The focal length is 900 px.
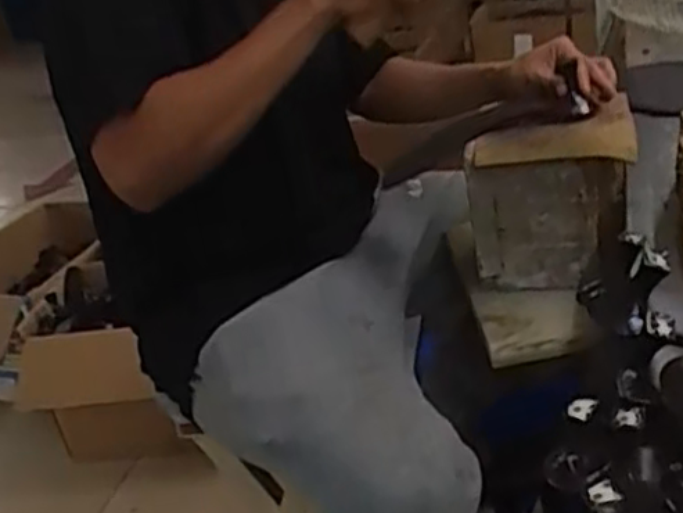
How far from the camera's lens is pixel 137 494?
73.75 inches

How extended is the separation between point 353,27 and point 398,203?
16.50 inches

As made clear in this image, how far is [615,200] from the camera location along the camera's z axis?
82.8 cm

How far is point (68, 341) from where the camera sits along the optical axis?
1861 mm

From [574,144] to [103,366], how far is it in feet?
4.04

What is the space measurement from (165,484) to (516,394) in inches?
41.44

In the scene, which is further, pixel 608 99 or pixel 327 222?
pixel 327 222

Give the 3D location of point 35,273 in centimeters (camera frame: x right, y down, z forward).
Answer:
(-88.0, 5.4, 267.8)

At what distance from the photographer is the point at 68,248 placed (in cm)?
264.2

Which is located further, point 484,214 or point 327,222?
point 327,222

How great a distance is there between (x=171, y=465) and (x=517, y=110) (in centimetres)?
136.9

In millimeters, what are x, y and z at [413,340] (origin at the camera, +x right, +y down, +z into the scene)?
(90, 104, 1111)

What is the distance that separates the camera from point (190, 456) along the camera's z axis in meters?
1.98

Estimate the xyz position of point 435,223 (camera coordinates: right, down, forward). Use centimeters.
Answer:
(11.5, -3.9, 109.2)

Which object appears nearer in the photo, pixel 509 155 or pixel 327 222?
pixel 509 155

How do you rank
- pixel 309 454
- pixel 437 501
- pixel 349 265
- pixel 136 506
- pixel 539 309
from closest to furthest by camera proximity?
pixel 437 501, pixel 309 454, pixel 539 309, pixel 349 265, pixel 136 506

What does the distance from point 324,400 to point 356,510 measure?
102 millimetres

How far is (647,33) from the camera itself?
3.884ft

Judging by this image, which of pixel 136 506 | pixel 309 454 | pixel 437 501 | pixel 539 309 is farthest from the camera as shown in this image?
pixel 136 506

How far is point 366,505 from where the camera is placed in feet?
2.43

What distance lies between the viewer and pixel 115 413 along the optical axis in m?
1.88

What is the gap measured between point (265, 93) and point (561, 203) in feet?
0.97

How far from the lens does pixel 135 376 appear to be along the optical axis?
1.78 meters
